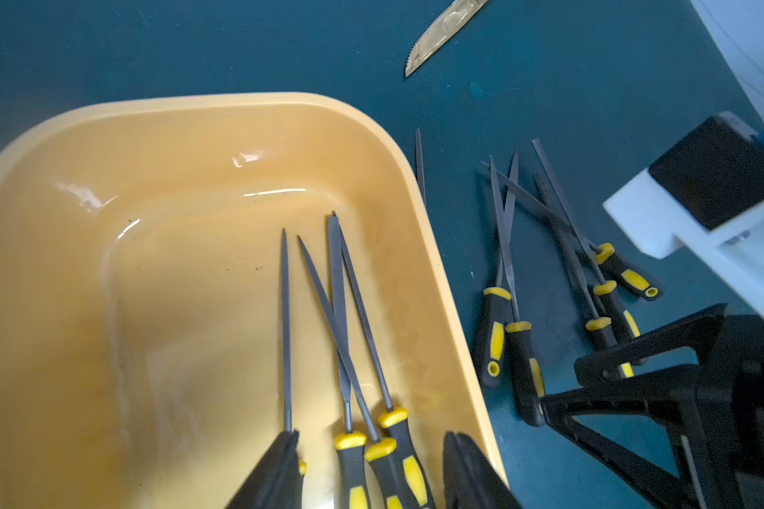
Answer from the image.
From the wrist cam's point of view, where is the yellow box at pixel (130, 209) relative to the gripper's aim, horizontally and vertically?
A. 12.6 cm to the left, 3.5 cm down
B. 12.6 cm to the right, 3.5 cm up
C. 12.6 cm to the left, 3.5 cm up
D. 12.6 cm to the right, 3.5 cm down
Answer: C
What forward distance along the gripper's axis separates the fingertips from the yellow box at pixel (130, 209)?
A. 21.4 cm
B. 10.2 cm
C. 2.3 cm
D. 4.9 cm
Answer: B
